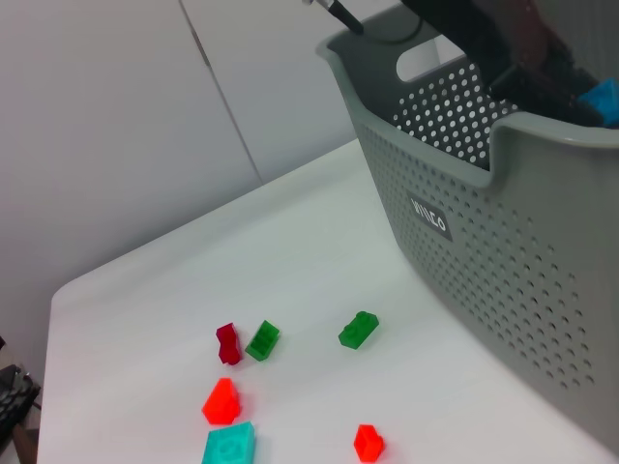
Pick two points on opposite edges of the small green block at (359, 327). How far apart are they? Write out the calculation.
Real span ≈ 3.3 cm
Edges: (344, 345), (372, 314)
Span in the image = √((372 - 344)² + (345 - 314)²) = 42 px
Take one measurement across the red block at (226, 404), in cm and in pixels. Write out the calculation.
Real span ≈ 2.5 cm
Edges: (209, 395), (239, 412)
Span in the image = √((239 - 209)² + (412 - 395)²) = 34 px
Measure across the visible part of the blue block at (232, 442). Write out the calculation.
Real span ≈ 3.3 cm
Edges: (207, 442), (253, 442)
Span in the image = 253 - 207 = 46 px
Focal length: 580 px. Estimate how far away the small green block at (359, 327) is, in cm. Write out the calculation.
Depth = focal length · real span / span in the image = 580 · 3.3 / 42 = 45.6 cm
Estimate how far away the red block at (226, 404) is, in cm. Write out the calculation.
Depth = focal length · real span / span in the image = 580 · 2.5 / 34 = 42.6 cm
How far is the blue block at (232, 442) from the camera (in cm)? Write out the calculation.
Depth = focal length · real span / span in the image = 580 · 3.3 / 46 = 41.6 cm
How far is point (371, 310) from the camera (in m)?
0.480
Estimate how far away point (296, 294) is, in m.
0.543
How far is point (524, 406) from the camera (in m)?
0.351
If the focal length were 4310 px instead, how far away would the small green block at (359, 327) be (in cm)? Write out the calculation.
Depth = focal length · real span / span in the image = 4310 · 3.3 / 42 = 338.6 cm
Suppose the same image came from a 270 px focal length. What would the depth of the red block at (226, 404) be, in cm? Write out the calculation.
Depth = focal length · real span / span in the image = 270 · 2.5 / 34 = 19.9 cm
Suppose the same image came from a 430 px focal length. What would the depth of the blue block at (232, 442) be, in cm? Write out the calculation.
Depth = focal length · real span / span in the image = 430 · 3.3 / 46 = 30.8 cm
